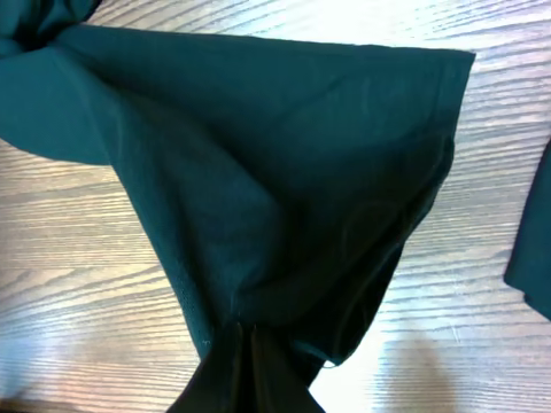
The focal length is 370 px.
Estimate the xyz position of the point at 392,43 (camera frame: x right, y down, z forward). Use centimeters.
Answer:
(8.5, -12.0, 27.9)

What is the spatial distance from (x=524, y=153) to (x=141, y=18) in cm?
32.1

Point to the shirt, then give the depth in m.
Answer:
(261, 172), 0.324 m

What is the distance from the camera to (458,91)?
0.278 m

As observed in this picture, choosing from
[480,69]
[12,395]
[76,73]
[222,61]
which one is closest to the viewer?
[480,69]

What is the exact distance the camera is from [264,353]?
73mm

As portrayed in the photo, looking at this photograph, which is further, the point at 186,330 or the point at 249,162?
the point at 186,330

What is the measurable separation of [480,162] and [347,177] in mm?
97

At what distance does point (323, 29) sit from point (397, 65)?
63 millimetres

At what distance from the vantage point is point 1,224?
405mm

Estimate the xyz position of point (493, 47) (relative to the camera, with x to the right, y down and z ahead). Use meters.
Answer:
(0.150, -0.110, 0.267)

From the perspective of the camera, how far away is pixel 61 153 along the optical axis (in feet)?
1.186

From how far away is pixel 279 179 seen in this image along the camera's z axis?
0.322 meters

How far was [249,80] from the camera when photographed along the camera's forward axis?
0.307 meters

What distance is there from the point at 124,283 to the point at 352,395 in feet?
0.842

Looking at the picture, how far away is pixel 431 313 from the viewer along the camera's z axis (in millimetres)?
326

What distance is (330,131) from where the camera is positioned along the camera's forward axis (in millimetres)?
304
